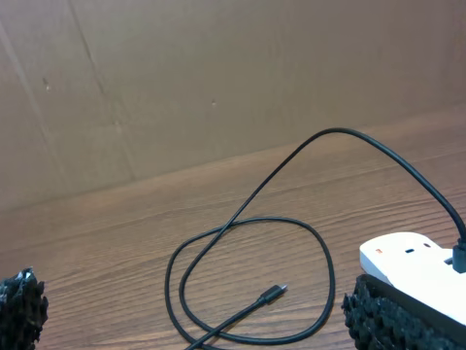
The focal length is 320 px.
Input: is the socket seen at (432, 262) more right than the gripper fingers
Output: yes
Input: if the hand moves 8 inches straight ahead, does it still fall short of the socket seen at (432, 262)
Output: no
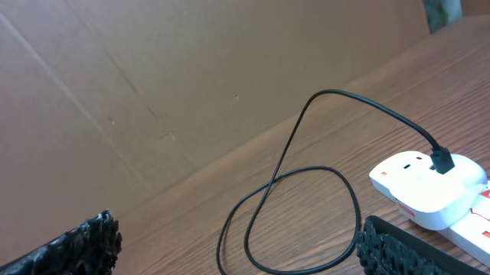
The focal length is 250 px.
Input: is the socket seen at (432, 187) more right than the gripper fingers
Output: yes
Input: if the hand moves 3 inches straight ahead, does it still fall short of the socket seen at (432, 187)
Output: yes
